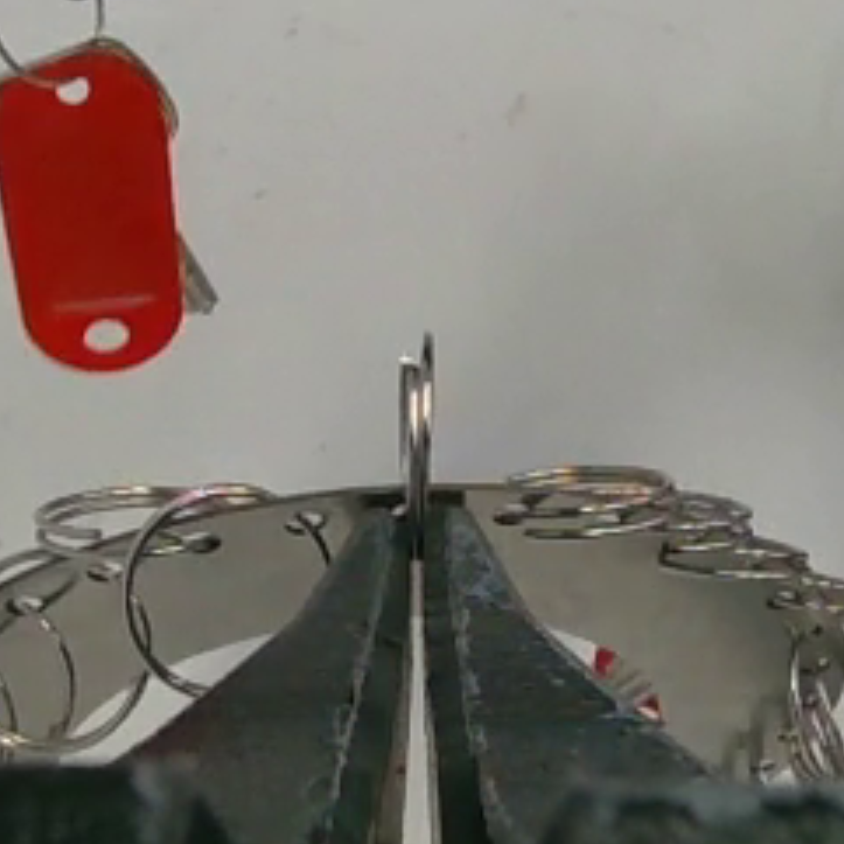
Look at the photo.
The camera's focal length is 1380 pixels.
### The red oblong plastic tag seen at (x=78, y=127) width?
2.1cm

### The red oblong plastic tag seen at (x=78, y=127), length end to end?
4.1cm

